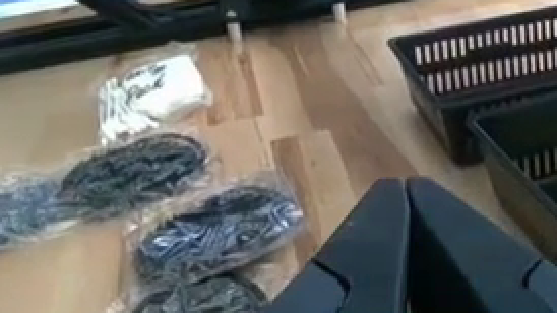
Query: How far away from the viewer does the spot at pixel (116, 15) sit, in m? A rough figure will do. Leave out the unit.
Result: 0.66
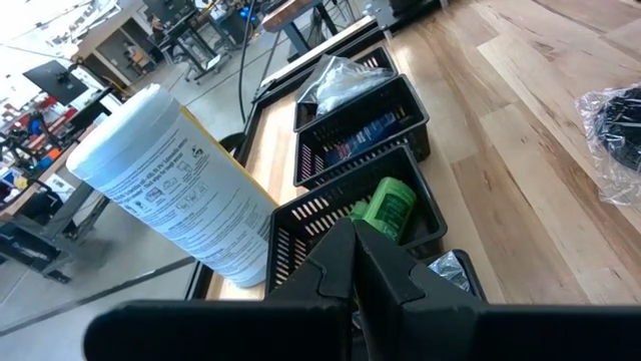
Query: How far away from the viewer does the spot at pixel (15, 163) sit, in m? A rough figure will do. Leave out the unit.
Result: 2.69
